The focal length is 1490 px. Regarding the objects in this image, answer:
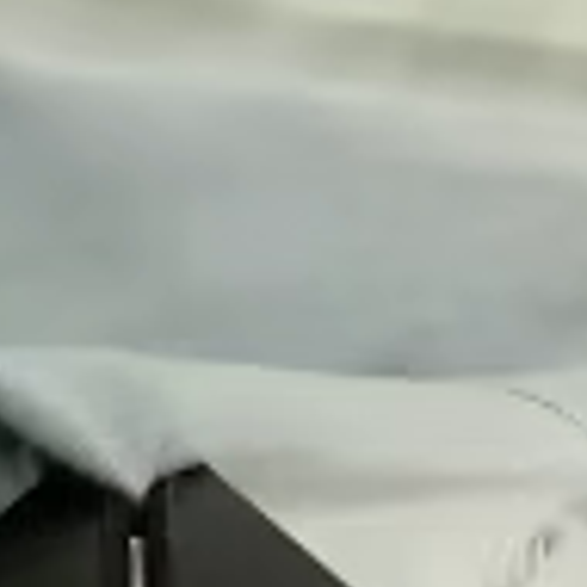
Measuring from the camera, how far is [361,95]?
0.268 m

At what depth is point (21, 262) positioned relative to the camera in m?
0.229

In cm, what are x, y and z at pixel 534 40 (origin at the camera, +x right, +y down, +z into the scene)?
(4.7, -5.0, 29.7)

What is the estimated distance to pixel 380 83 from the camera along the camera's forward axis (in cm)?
27.1

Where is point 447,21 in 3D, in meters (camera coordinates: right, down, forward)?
(0.028, -0.050, 0.277)

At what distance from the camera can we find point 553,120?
12.20 inches

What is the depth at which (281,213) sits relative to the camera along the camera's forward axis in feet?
0.864

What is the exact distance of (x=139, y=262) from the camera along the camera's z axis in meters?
0.245

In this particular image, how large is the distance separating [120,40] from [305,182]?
0.052 m

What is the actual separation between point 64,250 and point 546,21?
0.117 metres

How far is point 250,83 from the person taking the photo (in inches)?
9.77

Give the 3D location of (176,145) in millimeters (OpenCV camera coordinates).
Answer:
(-19, -24, 241)

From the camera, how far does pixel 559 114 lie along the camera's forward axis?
31.1 centimetres

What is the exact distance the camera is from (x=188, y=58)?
0.777 ft
